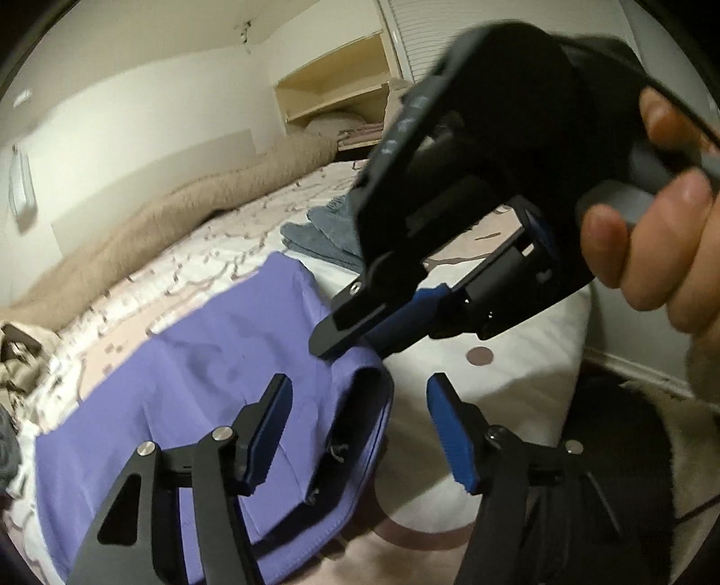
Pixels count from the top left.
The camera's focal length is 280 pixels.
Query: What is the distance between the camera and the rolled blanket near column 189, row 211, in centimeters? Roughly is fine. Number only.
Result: 87
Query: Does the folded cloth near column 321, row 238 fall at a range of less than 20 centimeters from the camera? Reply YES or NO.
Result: NO
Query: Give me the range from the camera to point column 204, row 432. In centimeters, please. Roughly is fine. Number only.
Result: 17
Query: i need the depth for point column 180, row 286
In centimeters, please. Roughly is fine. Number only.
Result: 50
